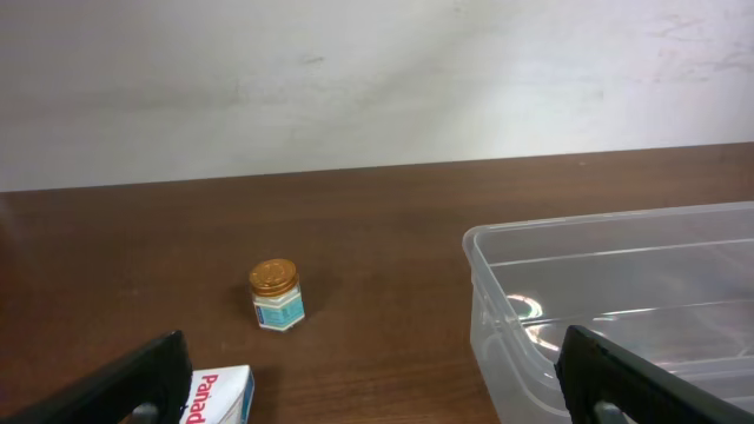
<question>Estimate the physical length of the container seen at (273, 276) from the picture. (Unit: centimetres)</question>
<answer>6.0 cm</answer>
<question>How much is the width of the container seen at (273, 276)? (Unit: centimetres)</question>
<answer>3.7 cm</answer>
